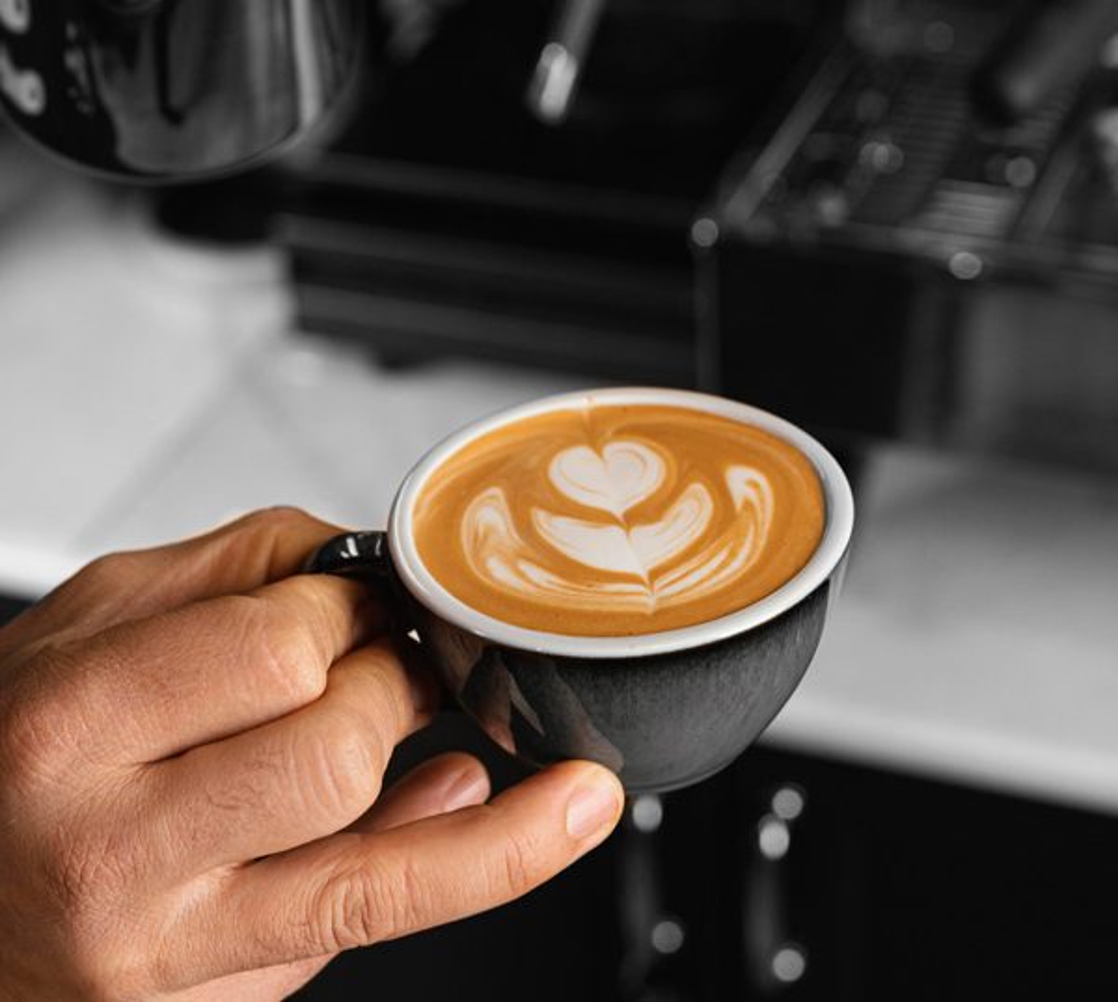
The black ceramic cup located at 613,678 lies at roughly 0.55 meters from the camera.
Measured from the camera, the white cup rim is 0.55 meters away.
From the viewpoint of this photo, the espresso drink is 0.60 meters away.
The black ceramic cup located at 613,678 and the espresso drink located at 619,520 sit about 0.06 meters from each other.
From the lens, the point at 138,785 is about 0.56 meters away.
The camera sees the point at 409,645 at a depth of 0.59 meters.
